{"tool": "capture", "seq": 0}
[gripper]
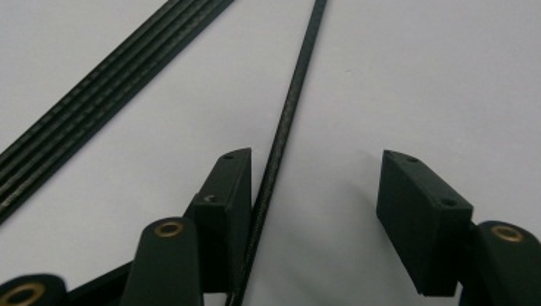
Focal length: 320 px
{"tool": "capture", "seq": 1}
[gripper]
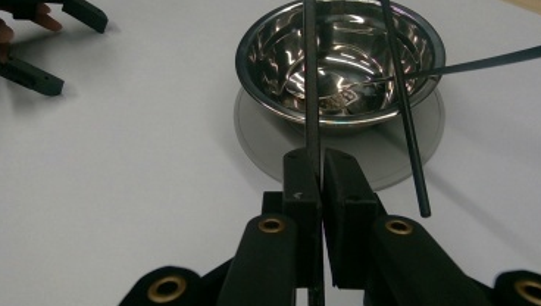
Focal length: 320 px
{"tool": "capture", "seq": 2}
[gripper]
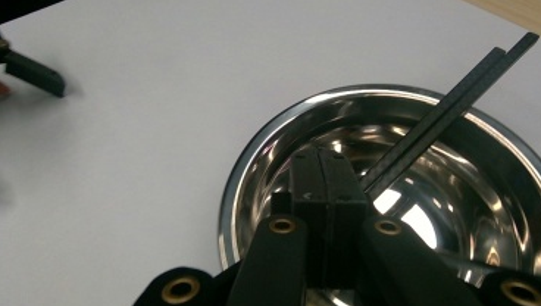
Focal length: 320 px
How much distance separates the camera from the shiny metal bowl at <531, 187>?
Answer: 5.0 inches
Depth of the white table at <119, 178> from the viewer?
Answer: 8.6 inches
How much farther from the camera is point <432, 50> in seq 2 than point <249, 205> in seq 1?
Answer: 1.3 inches
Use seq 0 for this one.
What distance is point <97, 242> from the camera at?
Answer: 4.4 inches
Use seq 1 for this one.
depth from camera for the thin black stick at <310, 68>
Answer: 5.2 inches
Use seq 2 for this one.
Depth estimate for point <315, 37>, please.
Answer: 10.7 inches
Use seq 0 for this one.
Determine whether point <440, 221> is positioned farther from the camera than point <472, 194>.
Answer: nope
